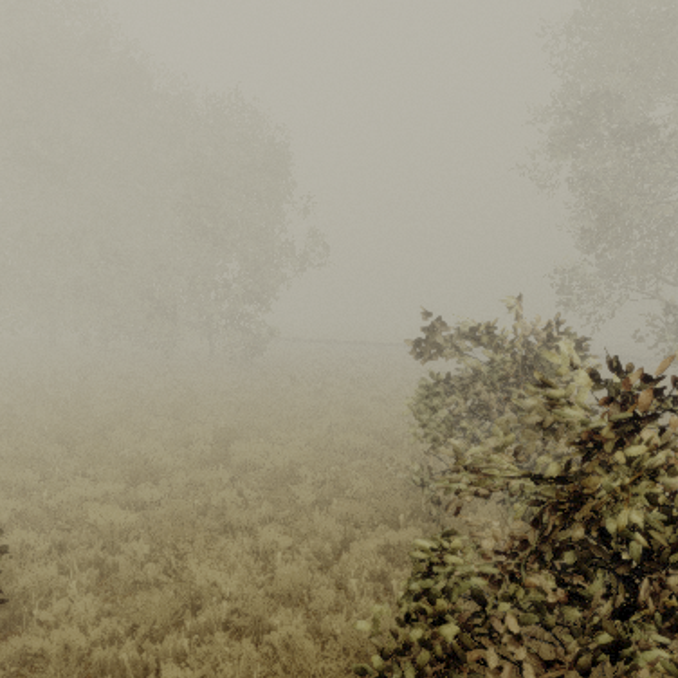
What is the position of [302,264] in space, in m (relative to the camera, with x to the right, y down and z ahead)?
(-1.95, -3.67, 30.30)

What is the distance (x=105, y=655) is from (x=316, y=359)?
2466cm

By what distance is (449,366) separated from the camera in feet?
103

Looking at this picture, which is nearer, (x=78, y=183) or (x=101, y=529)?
(x=101, y=529)

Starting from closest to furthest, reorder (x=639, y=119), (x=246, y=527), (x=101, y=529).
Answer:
(x=101, y=529) → (x=246, y=527) → (x=639, y=119)

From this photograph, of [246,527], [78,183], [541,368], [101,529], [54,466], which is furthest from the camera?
[78,183]

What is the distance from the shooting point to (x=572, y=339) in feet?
27.9

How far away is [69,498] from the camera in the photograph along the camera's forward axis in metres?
8.52

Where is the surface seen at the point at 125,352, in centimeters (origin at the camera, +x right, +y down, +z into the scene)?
(-1114, 84, 2979)

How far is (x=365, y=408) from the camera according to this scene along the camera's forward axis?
17642 mm

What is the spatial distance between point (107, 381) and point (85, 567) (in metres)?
13.8

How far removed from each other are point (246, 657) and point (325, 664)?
84 cm

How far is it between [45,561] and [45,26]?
26.5 metres

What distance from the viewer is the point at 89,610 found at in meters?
5.56

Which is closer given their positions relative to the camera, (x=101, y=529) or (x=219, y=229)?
(x=101, y=529)

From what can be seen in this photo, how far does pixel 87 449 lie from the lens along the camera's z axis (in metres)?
10.9

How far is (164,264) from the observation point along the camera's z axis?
2843 centimetres

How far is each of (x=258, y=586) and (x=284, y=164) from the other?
21.4 metres

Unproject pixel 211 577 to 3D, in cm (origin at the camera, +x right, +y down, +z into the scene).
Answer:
(-142, 267, 610)

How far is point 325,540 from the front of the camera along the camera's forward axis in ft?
26.9

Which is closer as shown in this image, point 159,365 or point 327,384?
point 327,384

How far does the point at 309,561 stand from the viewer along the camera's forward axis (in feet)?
25.3

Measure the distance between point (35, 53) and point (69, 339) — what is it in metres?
17.6
